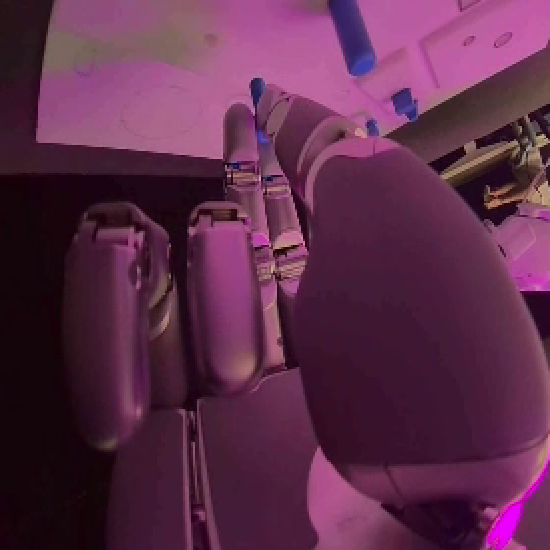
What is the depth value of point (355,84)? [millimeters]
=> 208mm
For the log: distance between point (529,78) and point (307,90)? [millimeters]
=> 399mm
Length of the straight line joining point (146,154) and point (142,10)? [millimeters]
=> 145mm
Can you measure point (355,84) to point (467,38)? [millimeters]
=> 114mm
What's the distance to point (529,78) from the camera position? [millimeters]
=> 246mm
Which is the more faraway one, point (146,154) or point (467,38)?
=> Point (146,154)
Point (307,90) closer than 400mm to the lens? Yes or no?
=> Yes
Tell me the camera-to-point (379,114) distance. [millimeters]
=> 276mm
